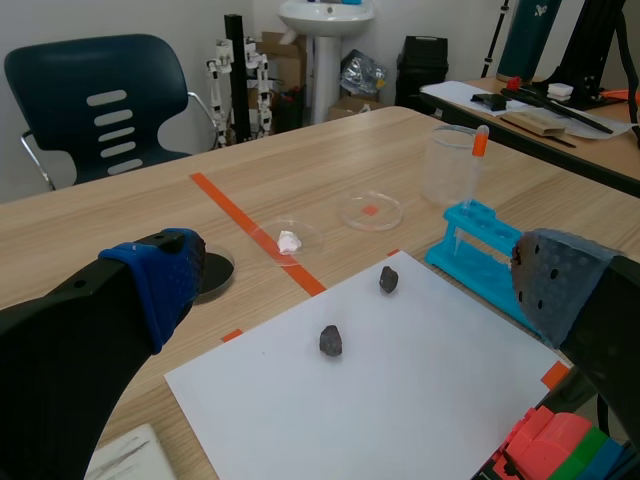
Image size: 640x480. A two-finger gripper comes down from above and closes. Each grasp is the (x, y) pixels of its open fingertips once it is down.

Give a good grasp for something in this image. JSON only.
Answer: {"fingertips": [[308, 350], [349, 339]]}

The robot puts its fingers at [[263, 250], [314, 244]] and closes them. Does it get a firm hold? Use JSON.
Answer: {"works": true}

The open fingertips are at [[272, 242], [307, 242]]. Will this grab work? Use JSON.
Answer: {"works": true}

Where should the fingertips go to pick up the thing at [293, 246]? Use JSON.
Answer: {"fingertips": [[270, 244], [309, 246]]}

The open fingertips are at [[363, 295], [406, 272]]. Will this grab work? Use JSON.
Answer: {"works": true}

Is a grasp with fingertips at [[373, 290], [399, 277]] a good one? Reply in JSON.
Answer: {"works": true}

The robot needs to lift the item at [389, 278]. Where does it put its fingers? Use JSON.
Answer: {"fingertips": [[370, 281], [406, 288]]}

